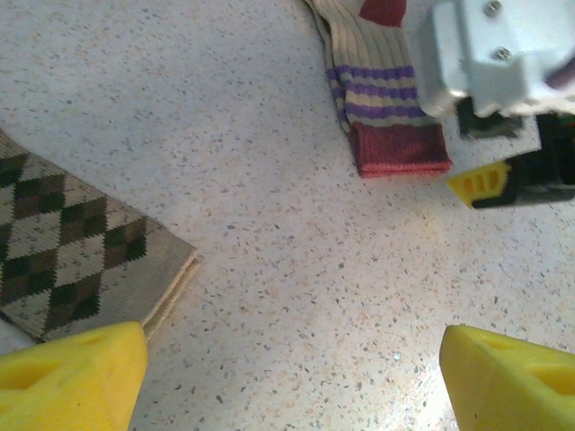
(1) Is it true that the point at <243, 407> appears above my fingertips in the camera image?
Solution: no
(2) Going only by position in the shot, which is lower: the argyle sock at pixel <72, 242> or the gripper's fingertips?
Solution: the gripper's fingertips
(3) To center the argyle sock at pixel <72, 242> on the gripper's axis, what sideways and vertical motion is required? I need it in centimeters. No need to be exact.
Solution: left by 12 cm, down by 3 cm
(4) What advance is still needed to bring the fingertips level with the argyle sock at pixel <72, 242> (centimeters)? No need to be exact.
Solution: 9 cm
